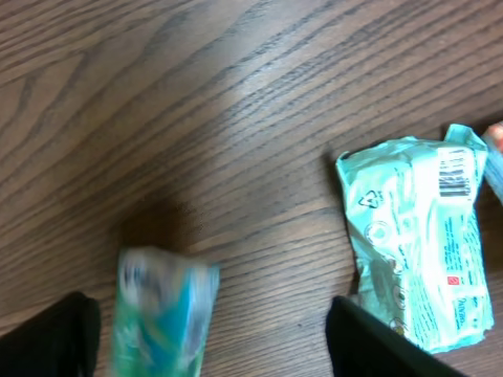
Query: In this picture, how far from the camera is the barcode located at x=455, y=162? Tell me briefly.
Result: It's about 6.6 inches away.
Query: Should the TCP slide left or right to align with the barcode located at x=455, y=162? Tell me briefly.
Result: My answer: right.
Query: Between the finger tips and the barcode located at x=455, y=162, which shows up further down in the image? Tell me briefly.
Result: In the image, the finger tips appear further down.
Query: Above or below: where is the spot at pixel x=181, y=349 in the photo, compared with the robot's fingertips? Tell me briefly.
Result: The spot at pixel x=181, y=349 appears below the robot's fingertips in the photo.
